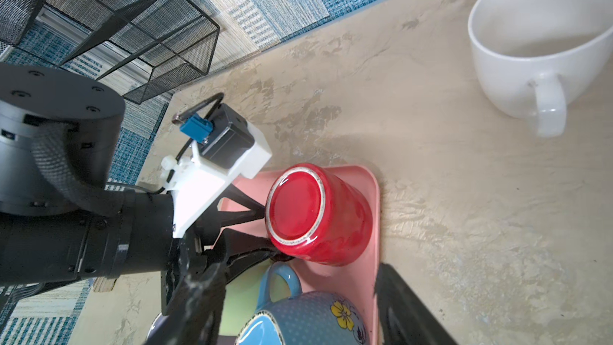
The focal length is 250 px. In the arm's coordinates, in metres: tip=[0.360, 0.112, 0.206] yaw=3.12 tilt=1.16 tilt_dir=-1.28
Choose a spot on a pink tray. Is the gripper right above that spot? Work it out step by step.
Pink tray: at (342, 279)
Where the gripper would land: (421, 301)
Gap right in the picture: about -0.077 m
Gap up in the picture: about 0.022 m
Picture right, in the arm's axes = (cos(yaw), sin(yaw)) = (cos(3.12), sin(3.12)) = (-1.000, 0.022)
Picture up, in the arm's axes = (-sin(yaw), cos(yaw)) = (-0.022, -1.000)
Move = gap right * picture right + gap up * picture up = -0.077 * (-1.000, 0.022) + 0.022 * (-0.022, -1.000) = (0.077, -0.024) m
Target = tip + move = (0.360, 0.112) + (0.077, -0.024) = (0.437, 0.088) m
Length of the move = sqrt(0.077^2 + (-0.024)^2) = 0.081 m
Lined up (within 0.02 m)? 0.081 >= 0.02, so no
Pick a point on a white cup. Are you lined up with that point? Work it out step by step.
White cup: at (549, 34)
Where the gripper would land: (421, 301)
Gap right in the picture: about 0.166 m
Gap up in the picture: about 0.181 m
Picture right, in the arm's axes = (cos(yaw), sin(yaw)) = (cos(3.12), sin(3.12)) = (-1.000, 0.022)
Picture up, in the arm's axes = (-sin(yaw), cos(yaw)) = (-0.022, -1.000)
Move = gap right * picture right + gap up * picture up = 0.166 * (-1.000, 0.022) + 0.181 * (-0.022, -1.000) = (-0.170, -0.177) m
Target = tip + move = (0.360, 0.112) + (-0.170, -0.177) = (0.190, -0.065) m
Length of the move = sqrt((-0.170)^2 + (-0.177)^2) = 0.245 m
Lined up (within 0.02 m)? 0.245 >= 0.02, so no
